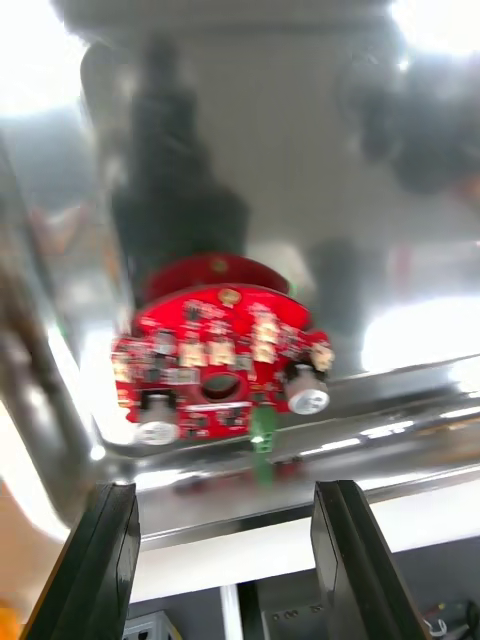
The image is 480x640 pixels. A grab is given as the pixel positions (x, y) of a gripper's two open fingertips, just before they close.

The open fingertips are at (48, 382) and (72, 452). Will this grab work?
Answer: No

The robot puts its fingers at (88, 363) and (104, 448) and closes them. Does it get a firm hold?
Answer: No

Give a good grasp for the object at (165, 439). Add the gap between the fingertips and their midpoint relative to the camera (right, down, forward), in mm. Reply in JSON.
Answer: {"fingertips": [[88, 413], [213, 404]], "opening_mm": 52, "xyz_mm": [-33, 42, 166]}

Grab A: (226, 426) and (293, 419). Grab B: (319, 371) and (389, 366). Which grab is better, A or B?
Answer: A

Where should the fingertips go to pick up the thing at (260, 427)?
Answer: [[226, 429], [292, 423]]

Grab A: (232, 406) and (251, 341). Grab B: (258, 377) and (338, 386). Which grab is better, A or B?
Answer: B

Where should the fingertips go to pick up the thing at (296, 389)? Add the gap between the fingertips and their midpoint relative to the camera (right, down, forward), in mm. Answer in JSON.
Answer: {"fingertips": [[249, 362], [351, 390]], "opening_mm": 54, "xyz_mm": [31, 28, 167]}

